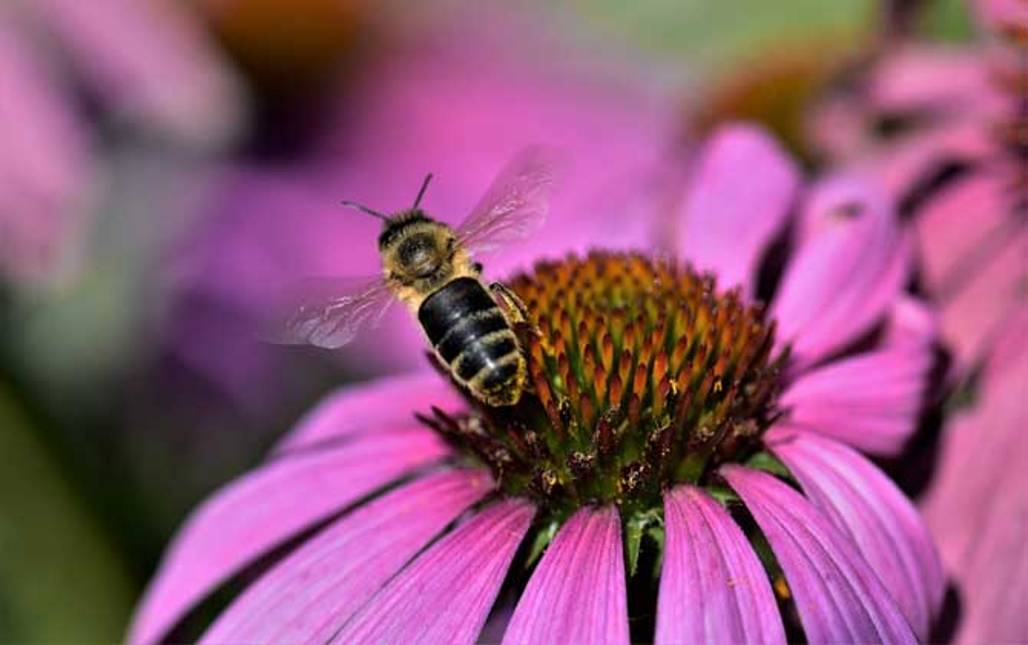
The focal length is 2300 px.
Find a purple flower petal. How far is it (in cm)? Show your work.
Location: (869, 519)
Endpoints: (786, 430), (938, 607)
Size in pixels = √((938 - 786)² + (607 - 430)²) = 233 px
True size ≈ 1.6 cm
Depth = focal length · true size / size in pixels = 2300 · 1.6 / 233 = 15.8 cm
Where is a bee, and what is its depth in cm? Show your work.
Location: (442, 283)
Endpoints: (280, 341), (556, 175)
Size in pixels = √((556 - 280)² + (341 - 175)²) = 322 px
True size ≈ 2.3 cm
Depth = focal length · true size / size in pixels = 2300 · 2.3 / 322 = 16.4 cm
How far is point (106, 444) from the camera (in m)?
0.240
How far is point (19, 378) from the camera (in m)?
0.222
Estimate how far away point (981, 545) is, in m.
0.168
